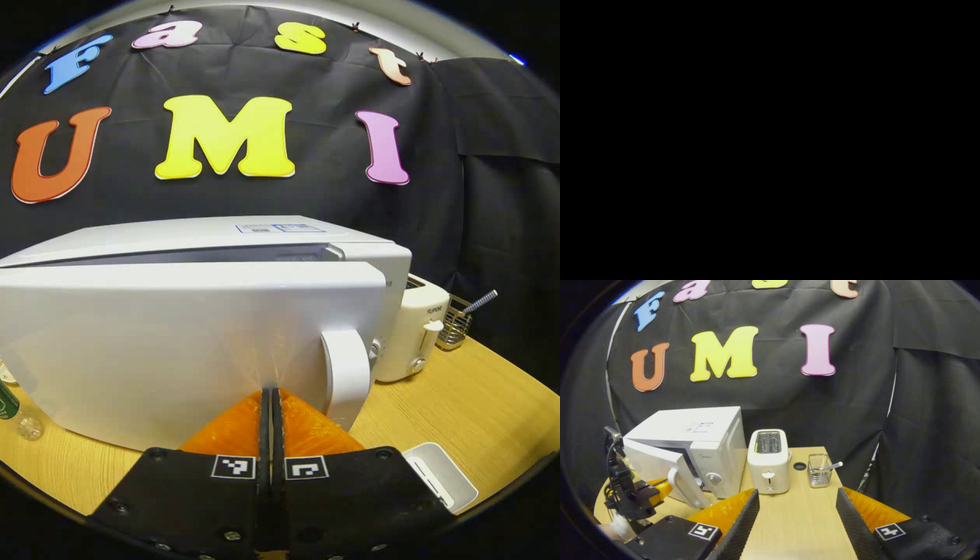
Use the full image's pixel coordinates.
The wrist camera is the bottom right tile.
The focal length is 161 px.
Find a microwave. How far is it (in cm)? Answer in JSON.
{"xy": [695, 432], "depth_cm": 41.6}
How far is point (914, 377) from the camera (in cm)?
57.9
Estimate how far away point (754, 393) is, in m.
0.779
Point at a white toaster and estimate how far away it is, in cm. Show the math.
Position in the image: (769, 460)
Edge pixels: (747, 462), (790, 462)
Apparent span = 790 - 747 = 43 px
True span: about 13.0 cm
Depth = focal length * true span / apparent span = 161 * 13.0 / 43 = 48.7 cm
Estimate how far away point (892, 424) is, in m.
0.802
